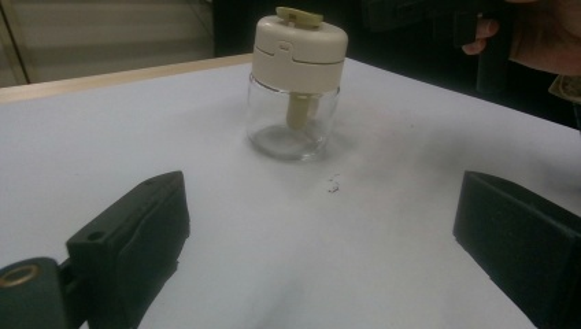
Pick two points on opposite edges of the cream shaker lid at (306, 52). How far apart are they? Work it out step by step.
True size ≈ 7.4 cm
Endpoints: (255, 42), (343, 60)
Apparent size = √((343 − 255)² + (60 − 42)²) = 90 px
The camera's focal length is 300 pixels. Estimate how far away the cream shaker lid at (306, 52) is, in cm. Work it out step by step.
Distance = focal length × true size ÷ apparent size = 300 × 7.4 ÷ 90 = 24.7 cm
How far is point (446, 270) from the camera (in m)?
0.20
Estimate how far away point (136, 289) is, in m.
0.07
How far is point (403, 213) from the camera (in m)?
0.25
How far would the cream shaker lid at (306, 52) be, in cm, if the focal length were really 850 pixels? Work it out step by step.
Distance = focal length × true size ÷ apparent size = 850 × 7.4 ÷ 90 = 69.9 cm
